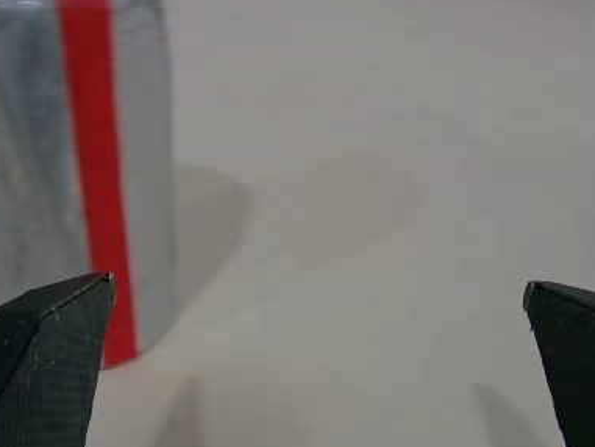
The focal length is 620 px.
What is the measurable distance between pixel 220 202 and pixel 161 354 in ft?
0.24

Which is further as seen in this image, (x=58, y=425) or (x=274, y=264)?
(x=274, y=264)

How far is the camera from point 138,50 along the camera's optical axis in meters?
0.12

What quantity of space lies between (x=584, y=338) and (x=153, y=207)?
96 millimetres

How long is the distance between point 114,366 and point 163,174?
0.177 ft

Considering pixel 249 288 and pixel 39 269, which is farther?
pixel 249 288

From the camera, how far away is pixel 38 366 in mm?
70

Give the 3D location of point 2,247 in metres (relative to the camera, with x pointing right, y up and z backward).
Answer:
(-0.065, -0.005, -0.133)

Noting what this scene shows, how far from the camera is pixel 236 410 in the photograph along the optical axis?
15.2 centimetres

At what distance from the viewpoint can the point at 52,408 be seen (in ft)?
0.24

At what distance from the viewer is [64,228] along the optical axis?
5.14 inches

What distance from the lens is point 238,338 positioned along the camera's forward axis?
6.74 inches

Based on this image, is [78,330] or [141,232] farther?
[141,232]

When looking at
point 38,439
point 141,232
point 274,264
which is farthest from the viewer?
point 274,264

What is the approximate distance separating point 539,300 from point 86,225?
0.09 m

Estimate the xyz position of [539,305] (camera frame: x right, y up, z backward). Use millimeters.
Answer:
(38, -13, -98)

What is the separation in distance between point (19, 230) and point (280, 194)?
11.5 centimetres

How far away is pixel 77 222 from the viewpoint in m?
0.13

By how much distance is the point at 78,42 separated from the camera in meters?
0.11

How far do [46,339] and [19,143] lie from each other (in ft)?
0.19

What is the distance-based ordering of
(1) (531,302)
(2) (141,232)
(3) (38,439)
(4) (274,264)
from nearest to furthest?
(3) (38,439) → (1) (531,302) → (2) (141,232) → (4) (274,264)

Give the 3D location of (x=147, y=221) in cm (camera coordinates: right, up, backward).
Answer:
(-3.5, 0.1, -14.3)

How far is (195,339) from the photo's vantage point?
0.557ft
